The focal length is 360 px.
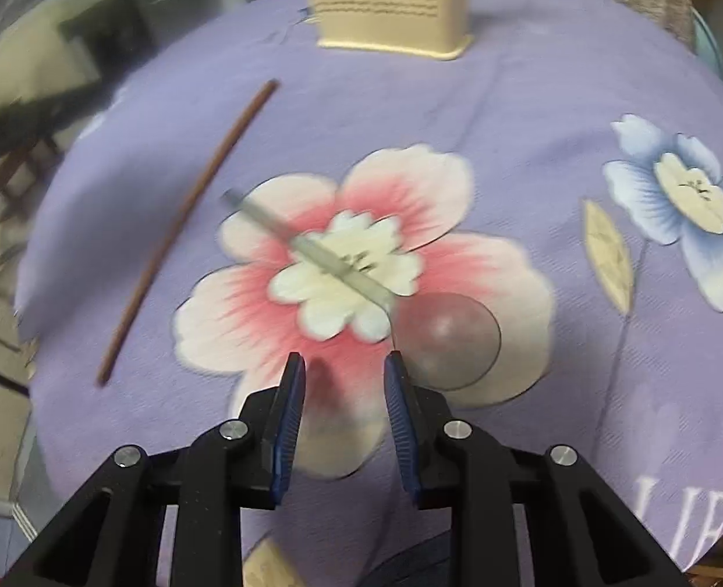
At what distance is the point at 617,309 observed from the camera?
0.399ft

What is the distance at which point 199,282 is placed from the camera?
0.530 ft

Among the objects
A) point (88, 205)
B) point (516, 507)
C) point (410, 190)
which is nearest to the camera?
point (516, 507)

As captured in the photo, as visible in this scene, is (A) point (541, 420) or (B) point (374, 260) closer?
(A) point (541, 420)

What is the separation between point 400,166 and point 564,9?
0.35m

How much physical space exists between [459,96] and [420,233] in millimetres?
115

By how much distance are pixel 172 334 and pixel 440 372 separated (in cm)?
11.9

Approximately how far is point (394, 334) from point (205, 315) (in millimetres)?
86

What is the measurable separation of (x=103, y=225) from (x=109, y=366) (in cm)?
11.3

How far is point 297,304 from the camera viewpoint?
0.15 meters

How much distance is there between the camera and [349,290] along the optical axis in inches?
5.80

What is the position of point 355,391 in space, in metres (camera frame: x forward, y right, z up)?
(0.127, -0.002, -0.036)

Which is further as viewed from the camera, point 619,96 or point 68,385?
point 619,96

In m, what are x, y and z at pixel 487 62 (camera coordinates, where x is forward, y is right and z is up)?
(0.217, 0.098, 0.172)

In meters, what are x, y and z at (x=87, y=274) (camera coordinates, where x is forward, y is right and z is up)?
(0.180, -0.175, 0.009)

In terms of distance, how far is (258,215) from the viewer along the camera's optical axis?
176 mm

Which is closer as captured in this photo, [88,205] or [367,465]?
[367,465]

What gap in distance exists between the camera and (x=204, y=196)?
0.626 ft

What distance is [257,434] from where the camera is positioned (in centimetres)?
7.8

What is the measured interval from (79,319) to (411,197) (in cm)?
20.2

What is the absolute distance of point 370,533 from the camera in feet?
0.33

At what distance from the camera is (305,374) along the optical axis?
12.5 cm

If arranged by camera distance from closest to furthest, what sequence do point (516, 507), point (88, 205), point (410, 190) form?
point (516, 507) < point (410, 190) < point (88, 205)
